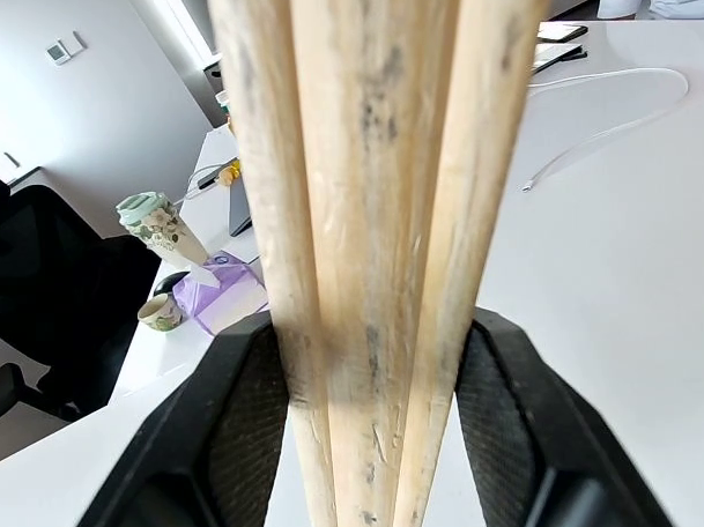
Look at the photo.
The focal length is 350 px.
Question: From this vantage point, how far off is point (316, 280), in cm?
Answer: 7.0 centimeters.

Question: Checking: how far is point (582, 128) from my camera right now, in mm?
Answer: It's about 525 millimeters away.

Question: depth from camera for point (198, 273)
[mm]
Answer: The camera is 484 millimeters from point (198, 273).

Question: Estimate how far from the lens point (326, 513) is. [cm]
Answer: I'd estimate 10.5 centimeters.

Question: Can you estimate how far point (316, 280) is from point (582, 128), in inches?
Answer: approx 23.8 inches

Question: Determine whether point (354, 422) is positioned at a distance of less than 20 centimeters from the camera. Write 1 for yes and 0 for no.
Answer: 1

